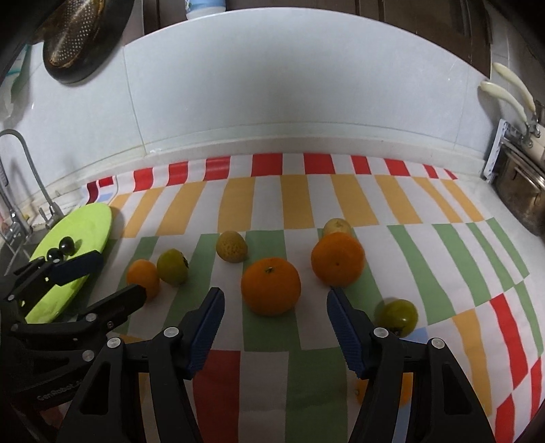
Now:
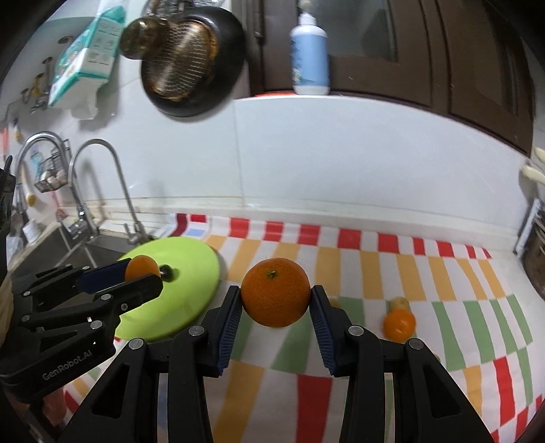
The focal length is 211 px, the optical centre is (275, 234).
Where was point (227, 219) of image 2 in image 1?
[130, 173]
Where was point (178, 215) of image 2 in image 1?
[88, 184]
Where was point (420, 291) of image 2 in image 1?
[369, 215]
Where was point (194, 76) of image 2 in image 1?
[83, 36]
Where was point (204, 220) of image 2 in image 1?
[111, 181]
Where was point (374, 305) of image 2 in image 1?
[302, 235]
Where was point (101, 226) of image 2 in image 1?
[33, 222]
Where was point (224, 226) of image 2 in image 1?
[129, 181]
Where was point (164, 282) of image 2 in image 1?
[69, 257]
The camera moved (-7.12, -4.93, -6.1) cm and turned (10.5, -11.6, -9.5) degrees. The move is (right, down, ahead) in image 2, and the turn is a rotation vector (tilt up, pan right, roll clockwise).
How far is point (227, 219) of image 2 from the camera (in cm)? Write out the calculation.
In image 1: (130, 173)
Lens distortion: too large to triangulate
Estimated depth ≈ 40.8 cm
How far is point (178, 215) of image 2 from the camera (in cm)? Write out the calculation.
In image 1: (88, 184)
Lens distortion: too large to triangulate
Estimated depth ≈ 43.0 cm
